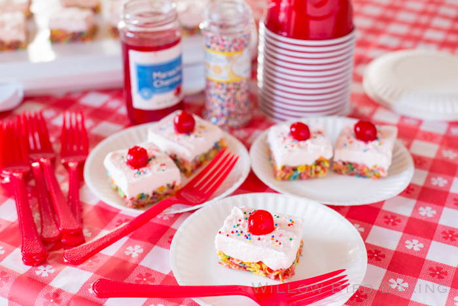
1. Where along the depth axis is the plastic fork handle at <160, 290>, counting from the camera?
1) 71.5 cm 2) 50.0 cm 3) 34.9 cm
2
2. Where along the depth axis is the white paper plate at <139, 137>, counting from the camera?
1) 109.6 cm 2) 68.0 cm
2
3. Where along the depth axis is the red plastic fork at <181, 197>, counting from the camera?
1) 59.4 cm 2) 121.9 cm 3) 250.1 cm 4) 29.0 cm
1
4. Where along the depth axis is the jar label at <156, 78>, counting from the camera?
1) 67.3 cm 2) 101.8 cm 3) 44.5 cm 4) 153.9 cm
1
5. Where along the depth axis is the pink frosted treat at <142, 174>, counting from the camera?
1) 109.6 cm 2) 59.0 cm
2
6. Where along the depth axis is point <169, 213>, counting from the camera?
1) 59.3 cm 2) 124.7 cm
1
